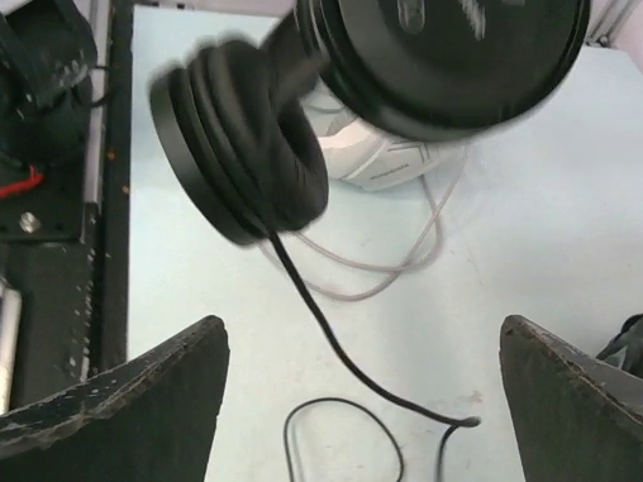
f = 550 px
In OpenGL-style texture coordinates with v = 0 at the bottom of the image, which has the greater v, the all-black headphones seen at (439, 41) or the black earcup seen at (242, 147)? the all-black headphones
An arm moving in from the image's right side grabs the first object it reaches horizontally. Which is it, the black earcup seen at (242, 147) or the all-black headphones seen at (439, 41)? the all-black headphones
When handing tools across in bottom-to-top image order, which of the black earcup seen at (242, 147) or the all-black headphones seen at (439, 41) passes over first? the black earcup
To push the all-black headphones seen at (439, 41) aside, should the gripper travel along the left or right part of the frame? right
